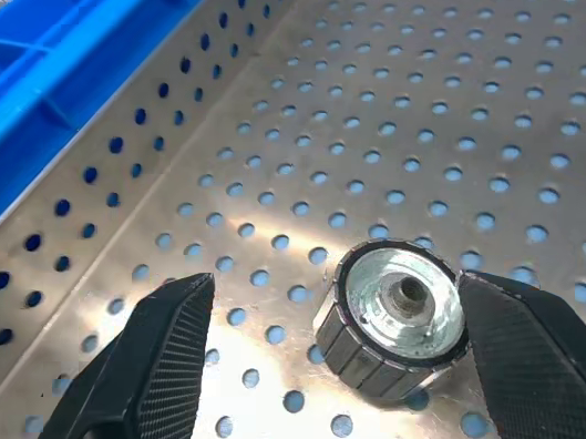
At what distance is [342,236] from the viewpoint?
16.6cm

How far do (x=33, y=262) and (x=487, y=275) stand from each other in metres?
0.15

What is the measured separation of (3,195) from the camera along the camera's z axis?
5.82 inches

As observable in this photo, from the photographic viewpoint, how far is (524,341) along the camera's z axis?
0.246 ft

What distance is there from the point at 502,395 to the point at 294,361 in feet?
0.24

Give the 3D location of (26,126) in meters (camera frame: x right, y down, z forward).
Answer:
(-0.090, -0.031, 0.146)

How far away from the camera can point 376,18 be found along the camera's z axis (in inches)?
9.29

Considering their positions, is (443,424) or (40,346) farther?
(40,346)

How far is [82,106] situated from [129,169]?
0.03m

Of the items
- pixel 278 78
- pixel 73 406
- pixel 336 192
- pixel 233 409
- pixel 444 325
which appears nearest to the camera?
pixel 73 406

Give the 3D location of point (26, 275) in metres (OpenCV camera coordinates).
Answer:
(-0.098, 0.020, 0.156)

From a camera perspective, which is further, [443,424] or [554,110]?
[554,110]

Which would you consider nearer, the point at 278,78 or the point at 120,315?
the point at 120,315

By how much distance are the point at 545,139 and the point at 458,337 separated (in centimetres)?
10.5

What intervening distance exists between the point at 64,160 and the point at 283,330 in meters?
0.10

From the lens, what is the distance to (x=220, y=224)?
0.18 metres

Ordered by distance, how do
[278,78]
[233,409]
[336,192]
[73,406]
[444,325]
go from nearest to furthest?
[73,406]
[444,325]
[233,409]
[336,192]
[278,78]

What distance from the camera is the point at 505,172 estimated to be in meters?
0.17

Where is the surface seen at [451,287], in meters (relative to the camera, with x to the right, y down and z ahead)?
(0.043, 0.019, 0.119)

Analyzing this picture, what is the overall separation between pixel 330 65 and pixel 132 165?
10.9 centimetres

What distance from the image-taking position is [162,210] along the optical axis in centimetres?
19.1

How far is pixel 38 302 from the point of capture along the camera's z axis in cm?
16.5

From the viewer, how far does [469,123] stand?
0.603 feet
